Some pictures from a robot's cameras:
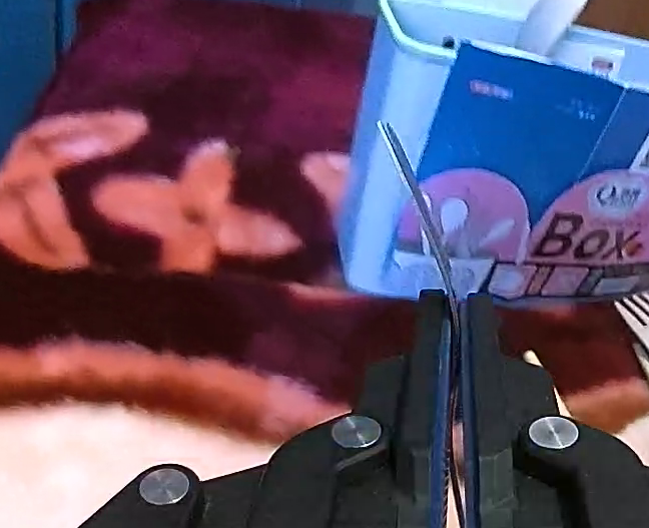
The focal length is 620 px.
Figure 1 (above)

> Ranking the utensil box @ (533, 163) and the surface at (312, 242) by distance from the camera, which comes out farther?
the surface at (312, 242)
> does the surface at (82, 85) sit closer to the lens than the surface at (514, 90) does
no
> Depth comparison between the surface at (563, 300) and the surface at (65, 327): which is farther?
the surface at (563, 300)
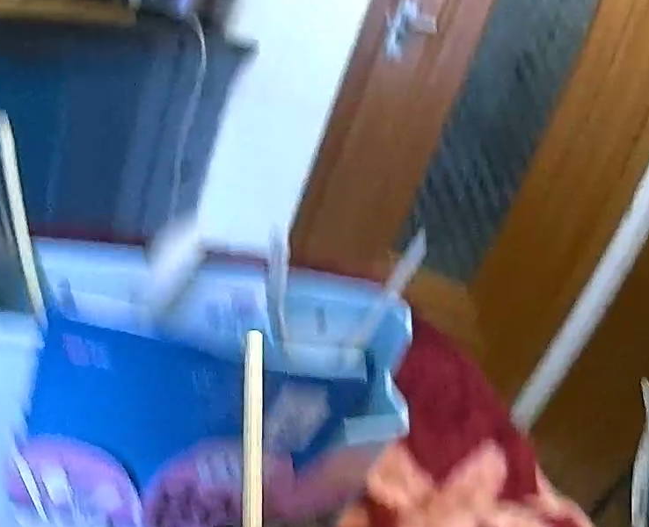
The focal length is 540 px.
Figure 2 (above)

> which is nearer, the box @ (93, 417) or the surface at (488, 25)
the box @ (93, 417)
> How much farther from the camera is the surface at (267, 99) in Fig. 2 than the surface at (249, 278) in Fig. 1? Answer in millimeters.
1252 millimetres
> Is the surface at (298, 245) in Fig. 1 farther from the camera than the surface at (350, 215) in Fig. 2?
no
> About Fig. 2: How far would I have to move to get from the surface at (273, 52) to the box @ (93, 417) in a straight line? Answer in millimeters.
roughly 1467 millimetres
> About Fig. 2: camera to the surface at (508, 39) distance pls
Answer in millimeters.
roughly 1331 millimetres
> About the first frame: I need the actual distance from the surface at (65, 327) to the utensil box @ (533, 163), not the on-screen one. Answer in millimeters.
roughly 193 millimetres
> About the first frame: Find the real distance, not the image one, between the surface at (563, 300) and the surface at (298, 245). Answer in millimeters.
roughly 131 millimetres
